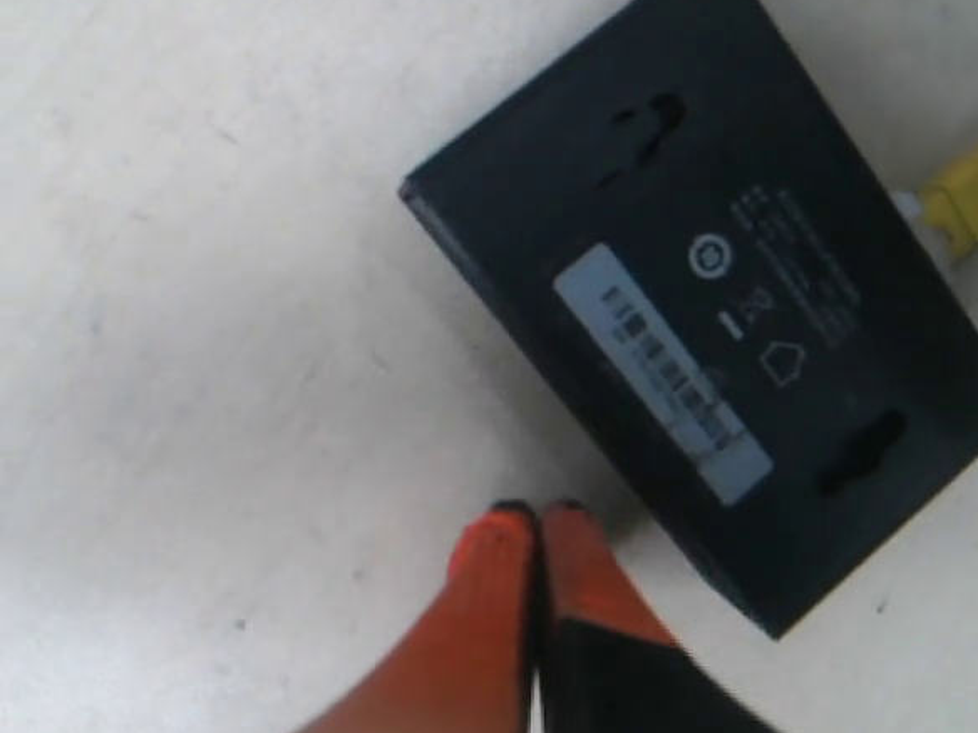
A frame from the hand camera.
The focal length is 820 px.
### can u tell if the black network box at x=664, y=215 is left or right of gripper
Right

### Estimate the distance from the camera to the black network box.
About 0.102 metres

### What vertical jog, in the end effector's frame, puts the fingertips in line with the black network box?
0.051 metres up

